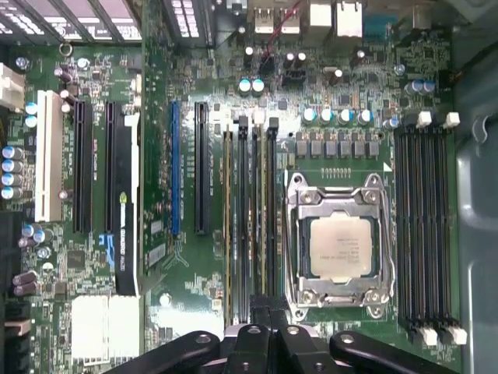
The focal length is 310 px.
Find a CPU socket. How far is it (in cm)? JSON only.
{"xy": [338, 242], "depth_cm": 21.3}
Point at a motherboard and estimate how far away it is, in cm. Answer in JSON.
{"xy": [187, 296], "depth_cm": 21.4}
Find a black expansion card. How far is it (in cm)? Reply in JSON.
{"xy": [125, 234], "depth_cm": 14.6}
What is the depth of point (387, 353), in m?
0.098
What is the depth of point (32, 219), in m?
0.207
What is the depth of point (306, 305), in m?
0.213
